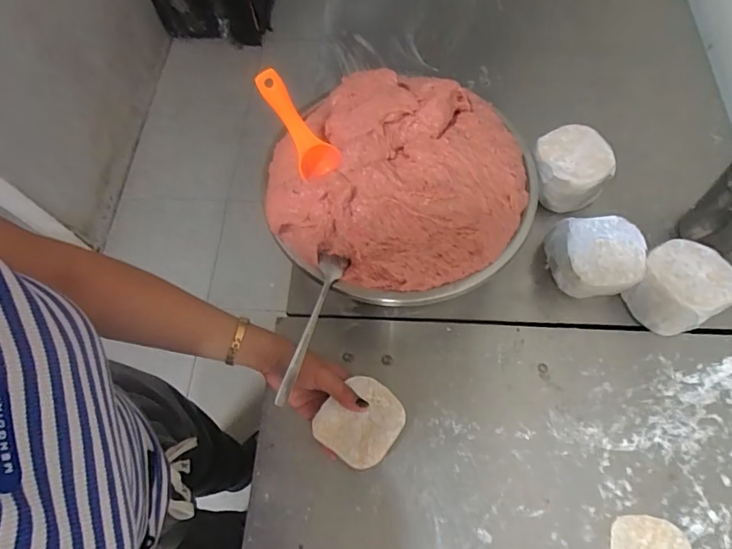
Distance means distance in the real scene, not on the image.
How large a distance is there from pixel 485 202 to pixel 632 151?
1.244 feet

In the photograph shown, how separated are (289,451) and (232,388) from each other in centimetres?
90.8

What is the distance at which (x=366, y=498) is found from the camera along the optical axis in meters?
0.480

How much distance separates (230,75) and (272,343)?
66.55 inches

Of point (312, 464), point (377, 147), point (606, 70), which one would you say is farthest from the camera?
point (606, 70)

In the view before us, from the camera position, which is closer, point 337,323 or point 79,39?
point 337,323

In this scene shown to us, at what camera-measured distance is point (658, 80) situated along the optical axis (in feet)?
2.322

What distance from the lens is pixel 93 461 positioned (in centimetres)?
24.9

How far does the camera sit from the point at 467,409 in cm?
51.3

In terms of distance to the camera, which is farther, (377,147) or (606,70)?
(606,70)

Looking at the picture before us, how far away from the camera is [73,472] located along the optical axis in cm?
23.6

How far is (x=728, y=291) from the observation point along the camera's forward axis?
47.4 centimetres

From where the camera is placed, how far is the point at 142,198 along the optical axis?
5.457 ft

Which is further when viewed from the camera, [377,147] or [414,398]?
[414,398]

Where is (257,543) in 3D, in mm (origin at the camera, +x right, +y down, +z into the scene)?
(-109, 272, 464)

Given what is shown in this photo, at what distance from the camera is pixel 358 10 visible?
858 mm

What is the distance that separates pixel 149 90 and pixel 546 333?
6.097ft

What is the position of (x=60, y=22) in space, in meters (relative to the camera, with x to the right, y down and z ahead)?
(-0.937, -0.772, 1.405)

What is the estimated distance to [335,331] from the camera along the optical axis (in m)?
0.559

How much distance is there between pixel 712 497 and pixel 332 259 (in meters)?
0.454

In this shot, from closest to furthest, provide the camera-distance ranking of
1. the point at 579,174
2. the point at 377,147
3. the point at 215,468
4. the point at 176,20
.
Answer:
1. the point at 377,147
2. the point at 579,174
3. the point at 215,468
4. the point at 176,20

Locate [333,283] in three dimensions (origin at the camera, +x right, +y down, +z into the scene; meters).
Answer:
(-0.032, 0.008, 0.448)

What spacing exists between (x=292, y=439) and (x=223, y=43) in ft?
6.185
